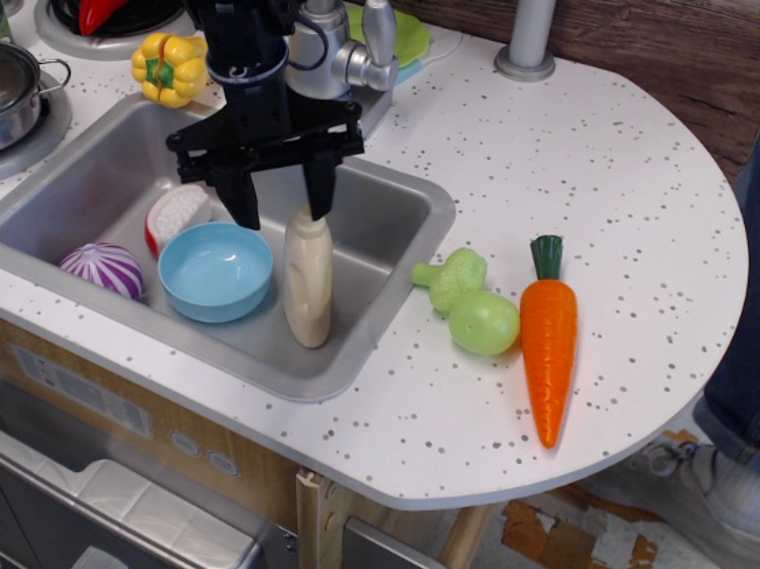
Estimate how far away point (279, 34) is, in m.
0.38
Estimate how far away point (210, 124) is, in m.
0.43
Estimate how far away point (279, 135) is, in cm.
42.2
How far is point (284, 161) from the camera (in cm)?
44.5
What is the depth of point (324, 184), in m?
0.45
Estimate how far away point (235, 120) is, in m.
0.41
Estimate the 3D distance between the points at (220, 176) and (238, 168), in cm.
1.2
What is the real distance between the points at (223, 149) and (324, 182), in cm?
5.7
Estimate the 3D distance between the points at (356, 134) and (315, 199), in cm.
4.4
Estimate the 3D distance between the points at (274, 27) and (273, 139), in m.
0.06
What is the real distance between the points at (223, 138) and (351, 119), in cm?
6.7
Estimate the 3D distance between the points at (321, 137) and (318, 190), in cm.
3.2
